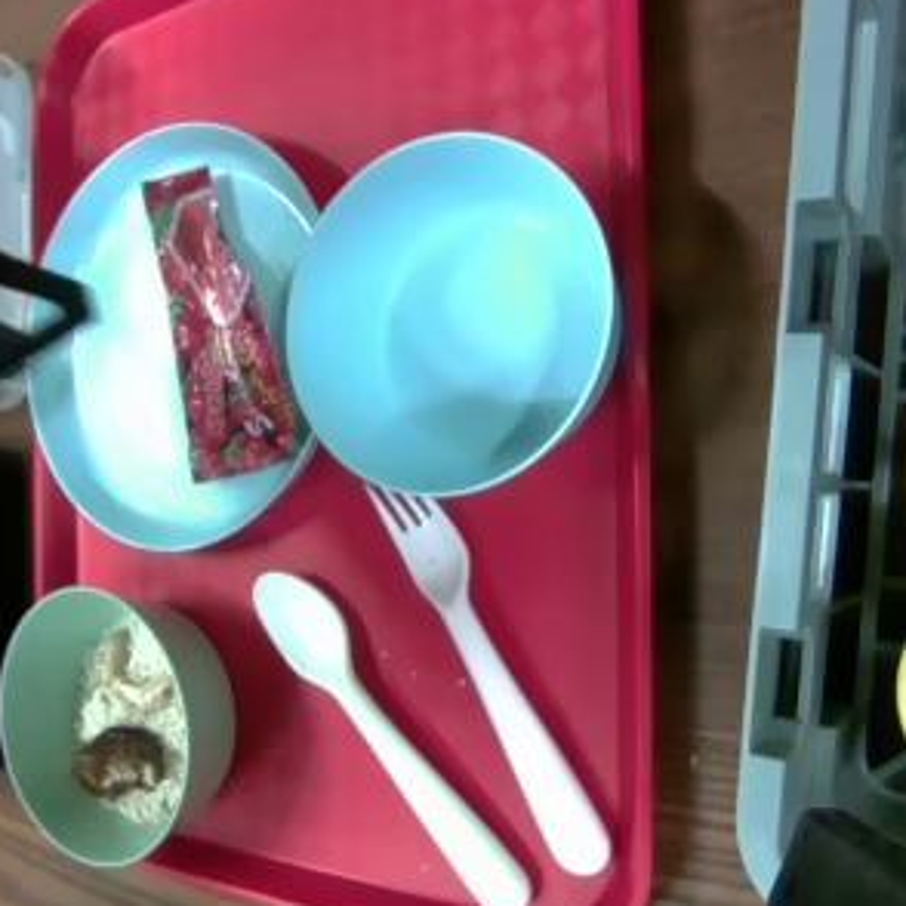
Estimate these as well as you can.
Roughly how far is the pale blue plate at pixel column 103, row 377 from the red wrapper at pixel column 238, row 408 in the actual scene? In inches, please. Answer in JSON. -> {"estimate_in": 3.7}
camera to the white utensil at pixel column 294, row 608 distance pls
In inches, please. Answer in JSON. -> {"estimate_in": 15.9}
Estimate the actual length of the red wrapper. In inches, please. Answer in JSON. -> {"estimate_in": 5.2}
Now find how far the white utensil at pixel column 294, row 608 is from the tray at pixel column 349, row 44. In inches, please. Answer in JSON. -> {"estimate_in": 9.0}
